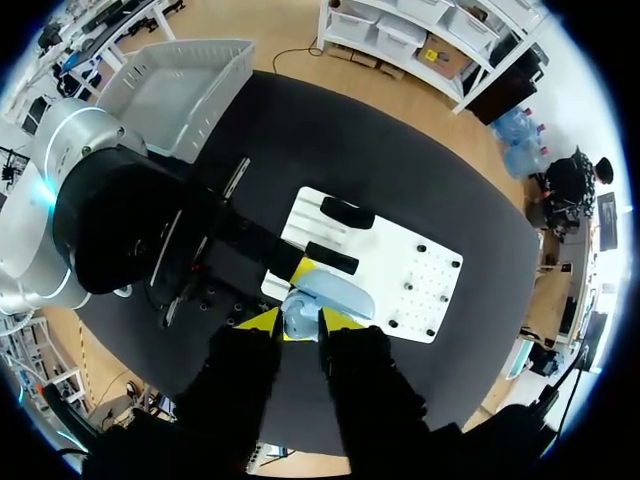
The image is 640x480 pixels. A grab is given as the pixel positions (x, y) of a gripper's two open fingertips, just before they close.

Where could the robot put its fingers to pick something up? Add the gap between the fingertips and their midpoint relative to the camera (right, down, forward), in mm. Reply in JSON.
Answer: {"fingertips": [[338, 232], [349, 199]], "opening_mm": 49, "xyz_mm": [48, -24, 278]}

